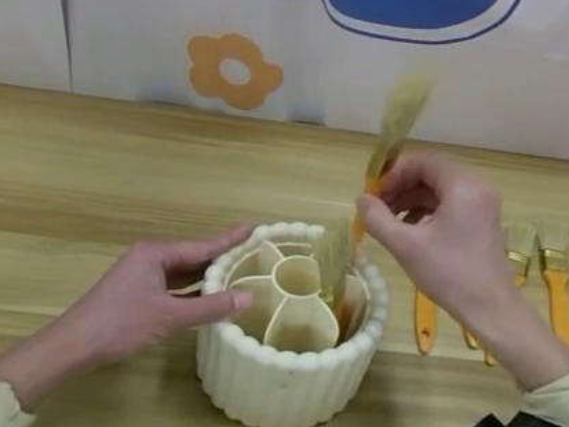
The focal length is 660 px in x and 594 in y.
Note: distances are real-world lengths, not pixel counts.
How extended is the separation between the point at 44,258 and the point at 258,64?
0.951ft

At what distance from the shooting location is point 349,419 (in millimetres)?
502

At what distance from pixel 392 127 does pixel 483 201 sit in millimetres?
73

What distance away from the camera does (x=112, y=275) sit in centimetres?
40.9

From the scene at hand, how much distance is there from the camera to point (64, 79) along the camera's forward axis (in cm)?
71.0

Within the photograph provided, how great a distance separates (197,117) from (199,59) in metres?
0.073

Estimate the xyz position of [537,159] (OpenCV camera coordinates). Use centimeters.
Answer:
(28.6, -6.8, 73.0)

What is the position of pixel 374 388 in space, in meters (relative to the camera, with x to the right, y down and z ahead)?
(0.071, 0.149, 0.523)

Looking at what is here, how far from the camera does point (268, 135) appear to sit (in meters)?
0.712

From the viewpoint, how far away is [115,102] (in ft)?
2.371

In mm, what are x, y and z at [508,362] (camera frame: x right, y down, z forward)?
(119, 87, 354)

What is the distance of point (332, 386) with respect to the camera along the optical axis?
0.438 meters

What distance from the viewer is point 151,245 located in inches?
16.75

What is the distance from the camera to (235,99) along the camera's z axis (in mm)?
711

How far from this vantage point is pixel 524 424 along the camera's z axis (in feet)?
1.218
